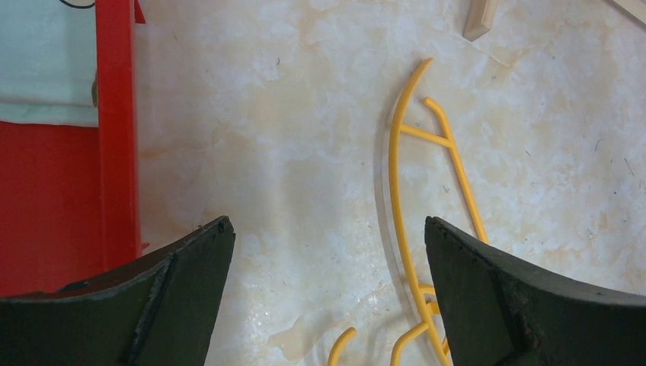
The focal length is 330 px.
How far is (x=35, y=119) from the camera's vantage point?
191 millimetres

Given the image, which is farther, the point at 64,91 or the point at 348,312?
the point at 348,312

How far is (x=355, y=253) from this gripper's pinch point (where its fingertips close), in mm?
122

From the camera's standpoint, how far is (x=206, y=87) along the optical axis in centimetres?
23.4

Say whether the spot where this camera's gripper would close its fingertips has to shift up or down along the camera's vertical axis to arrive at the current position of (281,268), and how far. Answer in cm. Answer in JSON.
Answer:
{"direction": "down", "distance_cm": 4.4}

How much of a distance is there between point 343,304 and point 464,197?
144 millimetres

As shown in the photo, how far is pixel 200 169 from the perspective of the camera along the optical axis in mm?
230

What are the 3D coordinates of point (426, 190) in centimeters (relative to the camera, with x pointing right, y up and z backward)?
(8.5, -0.6, -28.7)

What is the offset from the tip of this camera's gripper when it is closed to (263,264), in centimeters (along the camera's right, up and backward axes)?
(-4.7, -4.1, -9.2)

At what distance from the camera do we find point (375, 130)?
274 millimetres

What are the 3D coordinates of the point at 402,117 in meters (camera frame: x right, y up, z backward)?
(0.063, 0.056, -0.282)

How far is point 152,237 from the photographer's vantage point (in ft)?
0.718

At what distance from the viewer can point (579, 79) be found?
35.4cm

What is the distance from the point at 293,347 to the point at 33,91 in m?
0.231

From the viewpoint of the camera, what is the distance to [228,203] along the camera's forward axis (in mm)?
235

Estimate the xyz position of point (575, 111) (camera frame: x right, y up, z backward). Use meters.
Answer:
(0.266, 0.077, -0.350)

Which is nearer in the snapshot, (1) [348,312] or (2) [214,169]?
(2) [214,169]

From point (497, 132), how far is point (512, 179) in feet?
0.159

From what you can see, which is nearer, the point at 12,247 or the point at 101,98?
the point at 101,98

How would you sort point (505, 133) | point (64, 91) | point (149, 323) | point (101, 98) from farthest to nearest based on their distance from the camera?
1. point (505, 133)
2. point (64, 91)
3. point (101, 98)
4. point (149, 323)

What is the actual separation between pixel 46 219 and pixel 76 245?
2.3 centimetres

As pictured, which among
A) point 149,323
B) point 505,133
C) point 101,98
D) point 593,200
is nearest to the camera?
point 149,323

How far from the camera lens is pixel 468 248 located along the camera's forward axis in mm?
103

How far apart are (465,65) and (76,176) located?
12.68 inches

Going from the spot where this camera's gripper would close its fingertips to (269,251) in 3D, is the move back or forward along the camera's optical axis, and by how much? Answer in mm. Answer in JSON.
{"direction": "forward", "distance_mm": 93}

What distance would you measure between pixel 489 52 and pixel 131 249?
1.104 ft

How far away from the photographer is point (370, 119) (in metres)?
0.273
